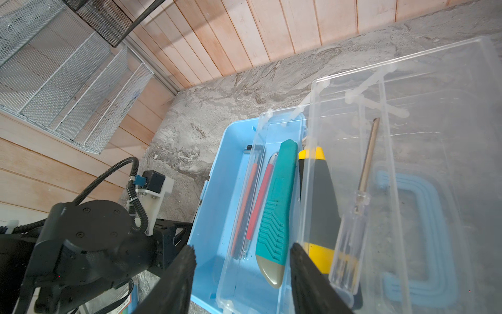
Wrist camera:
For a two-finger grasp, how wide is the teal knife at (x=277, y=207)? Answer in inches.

about 1.1 in

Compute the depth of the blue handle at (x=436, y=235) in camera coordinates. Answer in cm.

about 18.4 cm

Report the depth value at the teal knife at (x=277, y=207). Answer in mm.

about 199 mm

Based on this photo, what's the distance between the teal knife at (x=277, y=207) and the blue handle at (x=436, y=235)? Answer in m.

about 0.167 m

